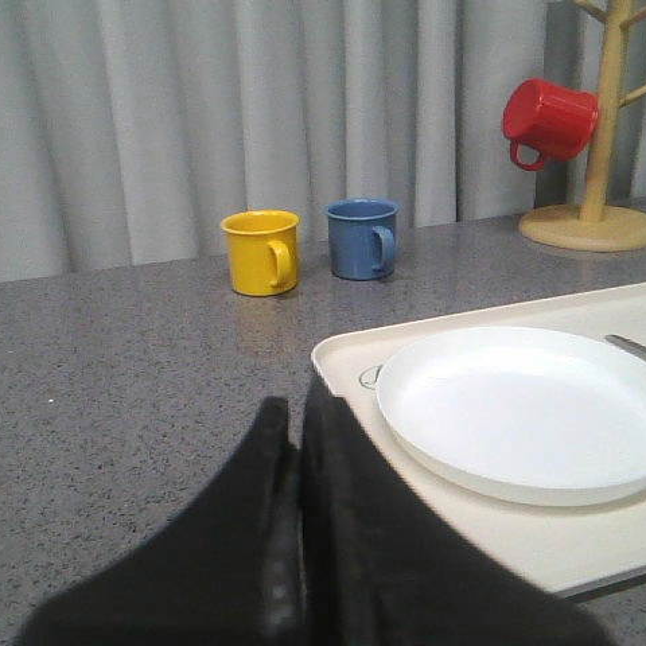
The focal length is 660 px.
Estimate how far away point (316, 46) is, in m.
0.742
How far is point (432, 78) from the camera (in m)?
0.767
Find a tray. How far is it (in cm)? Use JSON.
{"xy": [571, 551], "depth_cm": 31.5}
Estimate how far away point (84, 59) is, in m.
0.680
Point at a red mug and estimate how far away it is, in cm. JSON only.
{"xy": [551, 117], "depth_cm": 67.4}
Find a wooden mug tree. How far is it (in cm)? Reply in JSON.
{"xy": [590, 228], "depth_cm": 74.8}
